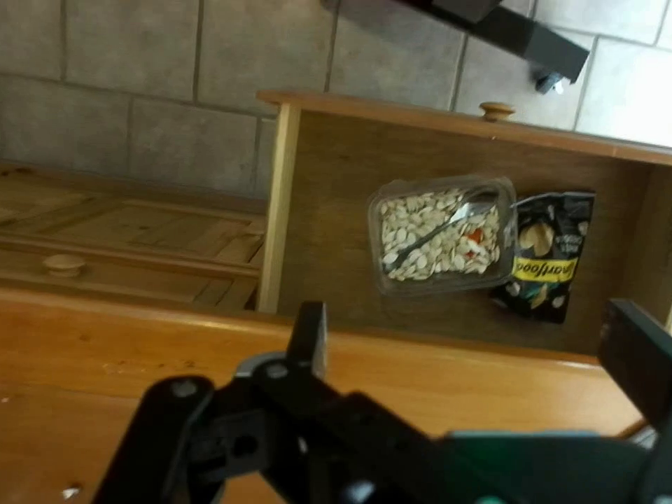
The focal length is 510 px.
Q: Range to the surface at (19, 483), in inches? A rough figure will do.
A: ~20 in
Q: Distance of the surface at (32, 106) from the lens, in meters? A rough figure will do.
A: ~1.32 m
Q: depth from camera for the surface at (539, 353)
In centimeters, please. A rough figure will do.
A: ~48 cm
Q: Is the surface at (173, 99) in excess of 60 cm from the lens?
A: yes
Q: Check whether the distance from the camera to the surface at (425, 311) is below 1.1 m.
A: yes
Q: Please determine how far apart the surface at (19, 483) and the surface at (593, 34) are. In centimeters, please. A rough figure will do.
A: ~138 cm
